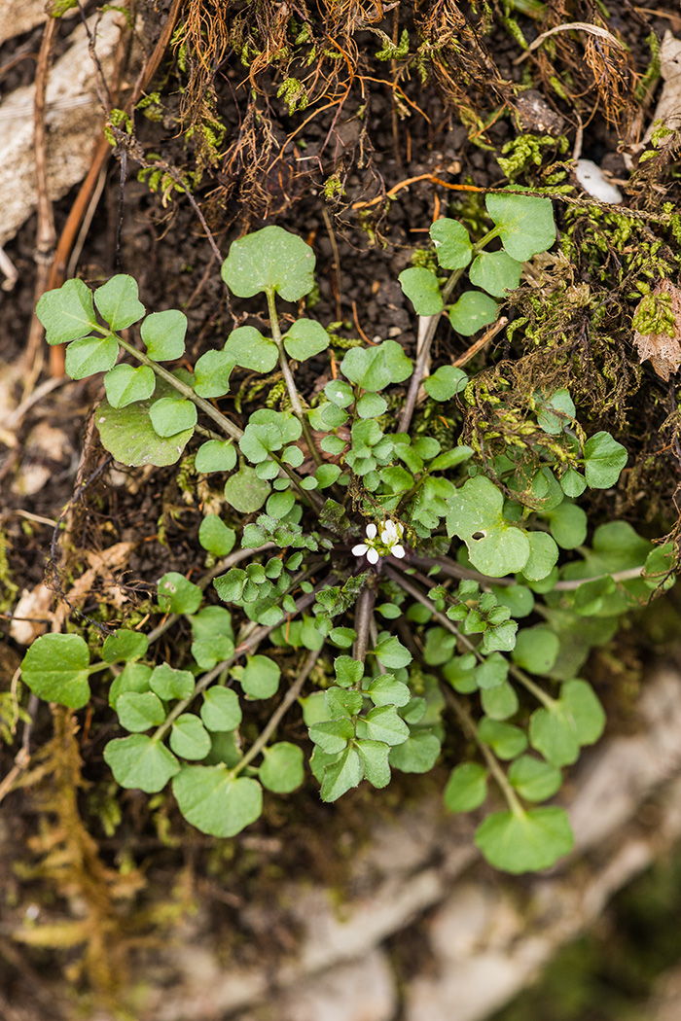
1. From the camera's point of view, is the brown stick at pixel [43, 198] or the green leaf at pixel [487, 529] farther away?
brown stick
